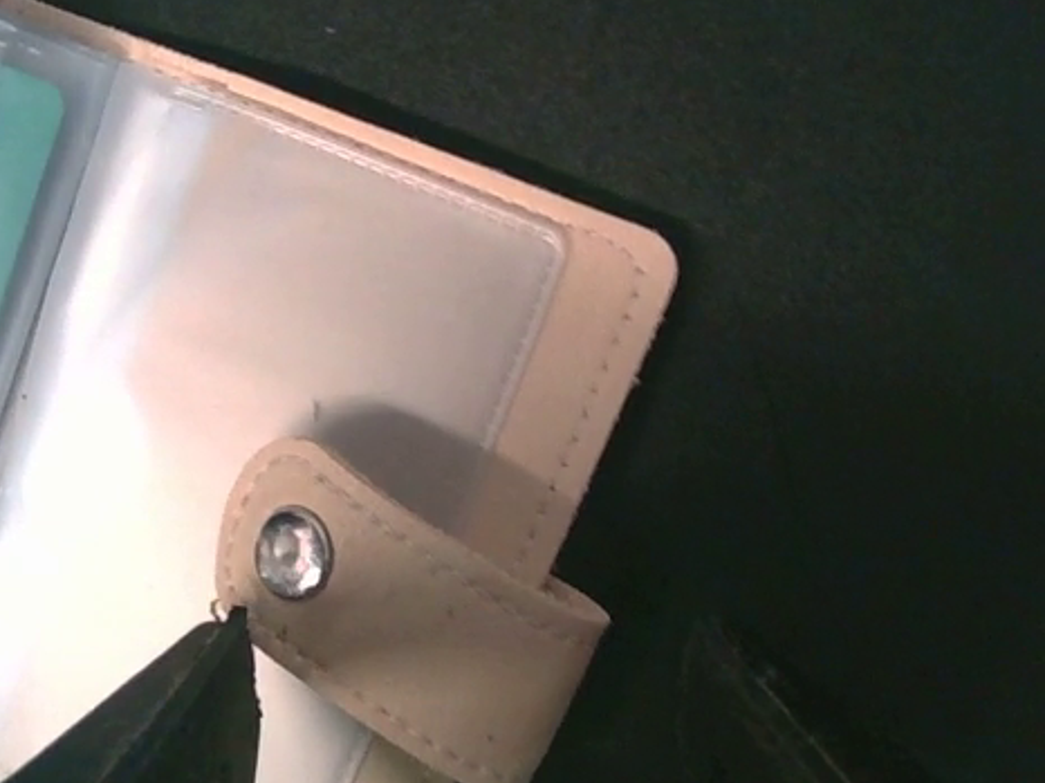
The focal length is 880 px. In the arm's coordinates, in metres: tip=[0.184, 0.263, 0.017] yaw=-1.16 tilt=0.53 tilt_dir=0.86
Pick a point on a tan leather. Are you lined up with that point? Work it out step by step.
Tan leather: pixel (460, 660)
Going straight down, the gripper lands at: (469, 667)
Error right in the image ~ 0.000 m
Error up in the image ~ 0.002 m
Image right, in the arm's axes = (cos(yaw), sin(yaw)) = (cos(-1.16), sin(-1.16)) = (0.399, -0.917)
Image up, in the arm's axes = (-sin(yaw), cos(yaw)) = (0.917, 0.399)
Move = error right * image right + error up * image up = 0.000 * (0.399, -0.917) + 0.002 * (0.917, 0.399) = (0.002, 0.001) m
Target = tip + move = (0.184, 0.263) + (0.002, 0.001) = (0.186, 0.264) m
Length of the move = sqrt(0.002**2 + 0.001**2) = 0.002 m
Lined up (within 0.02 m)? 0.002 < 0.02, so yes
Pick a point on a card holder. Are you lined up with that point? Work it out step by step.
Card holder: pixel (265, 301)
Going straight down, the gripper lands at: (469, 667)
Error right in the image ~ -0.027 m
Error up in the image ~ 0.041 m
Image right, in the arm's axes = (cos(yaw), sin(yaw)) = (cos(-1.16), sin(-1.16)) = (0.399, -0.917)
Image up, in the arm's axes = (-sin(yaw), cos(yaw)) = (0.917, 0.399)
Move = error right * image right + error up * image up = -0.027 * (0.399, -0.917) + 0.041 * (0.917, 0.399) = (0.027, 0.041) m
Target = tip + move = (0.184, 0.263) + (0.027, 0.041) = (0.211, 0.304) m
Length of the move = sqrt(0.027**2 + 0.041**2) = 0.049 m
Lined up (within 0.02 m)? 0.049 >= 0.02, so no
